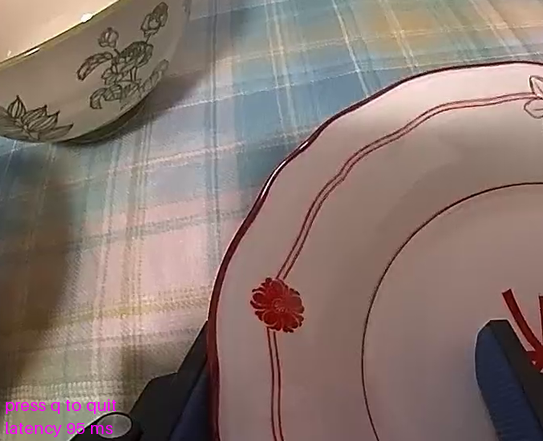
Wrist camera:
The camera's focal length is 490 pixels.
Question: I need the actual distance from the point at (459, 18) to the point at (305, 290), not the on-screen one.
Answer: 16.6 cm or so.

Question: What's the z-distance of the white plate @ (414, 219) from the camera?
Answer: Maybe 13.2 cm.

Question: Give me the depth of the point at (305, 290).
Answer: Looks like 11.6 cm.

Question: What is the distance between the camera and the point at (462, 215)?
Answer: The camera is 13.4 cm from the point at (462, 215).

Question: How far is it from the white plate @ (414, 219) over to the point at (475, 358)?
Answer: About 4.2 cm.

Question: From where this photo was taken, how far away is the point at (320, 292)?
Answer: Maybe 11.7 cm.

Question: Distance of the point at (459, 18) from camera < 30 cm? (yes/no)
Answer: yes

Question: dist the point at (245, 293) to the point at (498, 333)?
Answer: Just about 5.8 cm.

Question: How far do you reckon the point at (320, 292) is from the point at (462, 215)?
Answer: They're about 5.0 cm apart.

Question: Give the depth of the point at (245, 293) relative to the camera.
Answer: Estimated at 10.9 cm.

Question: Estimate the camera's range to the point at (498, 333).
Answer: The point at (498, 333) sits about 10.1 cm away.

